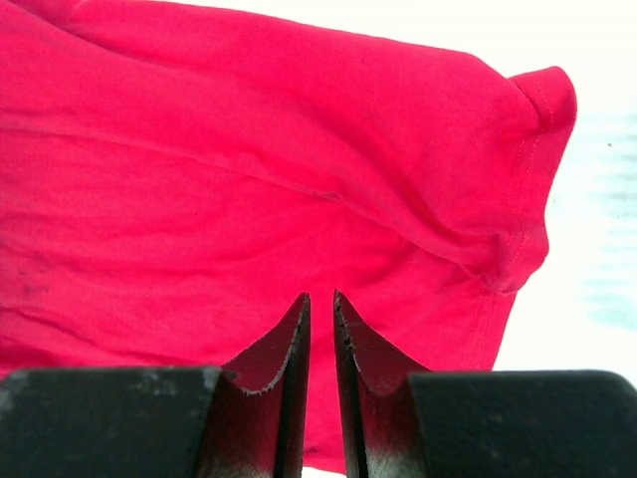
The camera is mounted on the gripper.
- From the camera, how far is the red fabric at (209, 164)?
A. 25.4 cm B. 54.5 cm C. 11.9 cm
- A
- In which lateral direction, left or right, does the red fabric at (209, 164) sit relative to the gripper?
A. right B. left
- B
